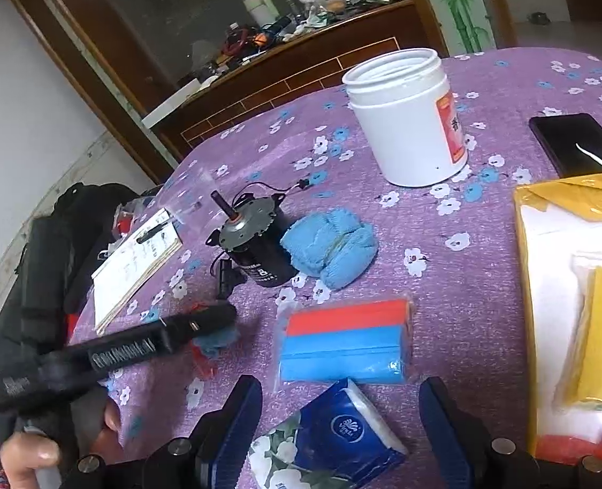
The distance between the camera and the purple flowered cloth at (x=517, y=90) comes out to 32 centimetres.
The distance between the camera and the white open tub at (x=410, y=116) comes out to 23 centimetres.
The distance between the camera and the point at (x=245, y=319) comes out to 27 centimetres.
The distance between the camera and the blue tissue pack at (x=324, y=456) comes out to 13 centimetres.
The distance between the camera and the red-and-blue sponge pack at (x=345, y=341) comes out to 18 centimetres.
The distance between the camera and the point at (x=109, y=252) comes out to 117 centimetres.
